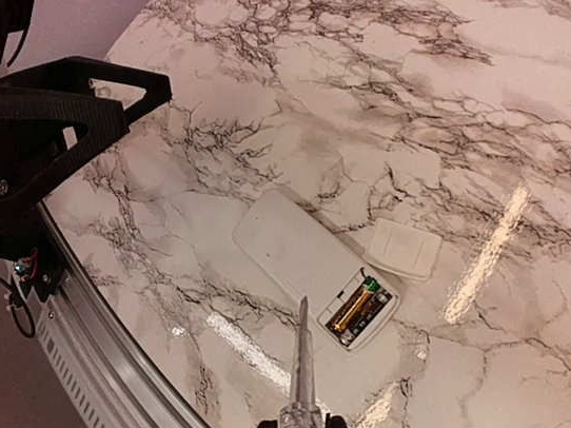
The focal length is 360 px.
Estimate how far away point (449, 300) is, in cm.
22.4
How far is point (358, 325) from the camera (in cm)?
23.3
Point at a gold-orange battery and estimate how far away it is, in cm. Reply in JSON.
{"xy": [337, 324], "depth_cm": 23.8}
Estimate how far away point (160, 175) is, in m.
0.356
